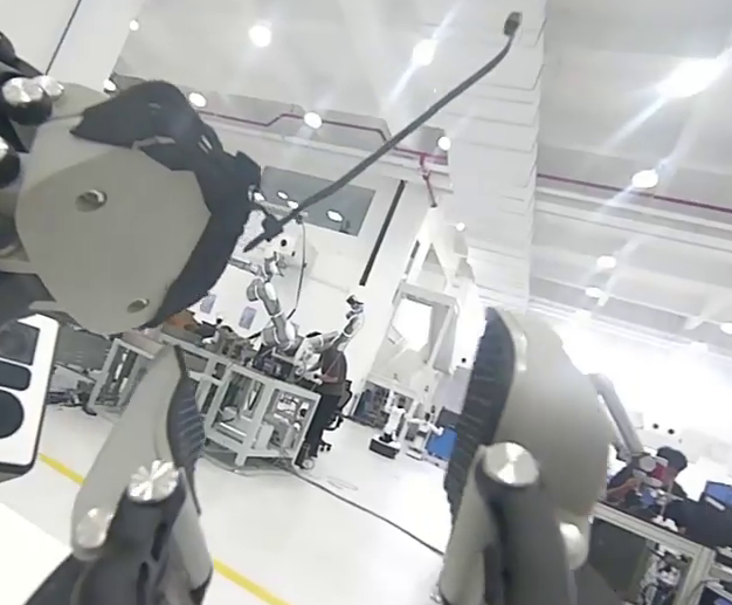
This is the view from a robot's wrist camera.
I need to know which of the spot at [228, 495] and the spot at [89, 404] is farther from the camera.
=> spot at [89, 404]
Report the point-to-point distance between the spot at [209, 259] and the spot at [89, 404]. (in m)
=> 4.4
Give me the range from the camera to the spot at [110, 137]. (in m)
=> 0.1
